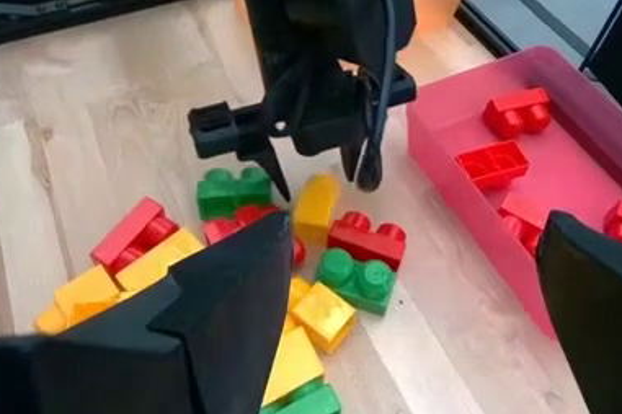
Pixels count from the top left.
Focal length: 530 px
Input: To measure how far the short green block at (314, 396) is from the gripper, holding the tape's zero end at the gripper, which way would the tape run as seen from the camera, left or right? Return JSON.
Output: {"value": "left"}
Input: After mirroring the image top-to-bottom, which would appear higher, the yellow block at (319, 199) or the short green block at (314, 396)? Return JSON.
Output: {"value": "the short green block"}
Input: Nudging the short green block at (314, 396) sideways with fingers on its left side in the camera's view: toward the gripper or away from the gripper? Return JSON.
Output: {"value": "toward the gripper"}
